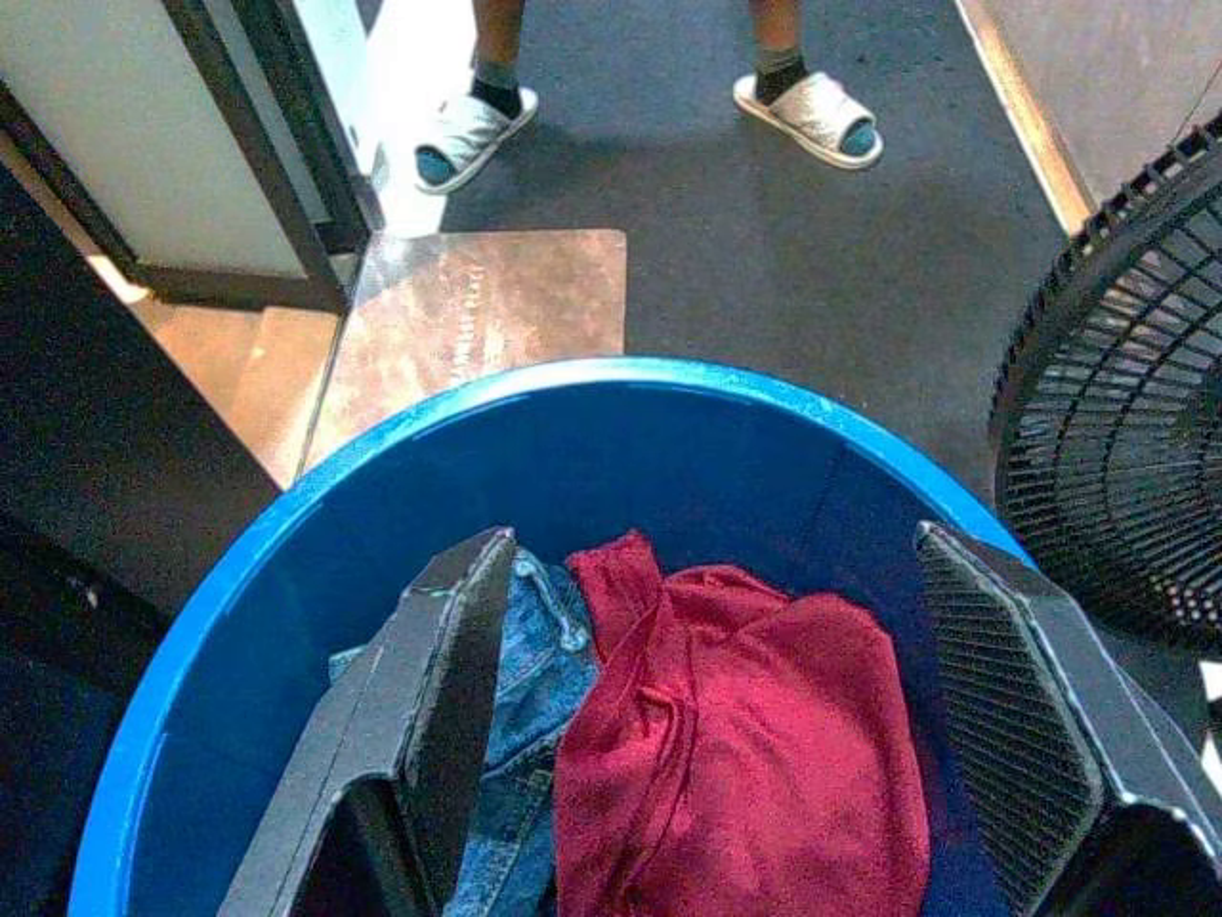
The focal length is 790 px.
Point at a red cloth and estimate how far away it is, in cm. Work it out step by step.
Pixel: (736, 765)
Endpoints: (571, 725), (907, 725)
Span in pixels = 907 - 571 = 336 px
Real span ≈ 14.1 cm
Depth = focal length · real span / span in pixels = 790 · 14.1 / 336 = 33.2 cm
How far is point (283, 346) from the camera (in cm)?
103.8
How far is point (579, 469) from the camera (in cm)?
35.2
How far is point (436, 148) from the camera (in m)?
1.178
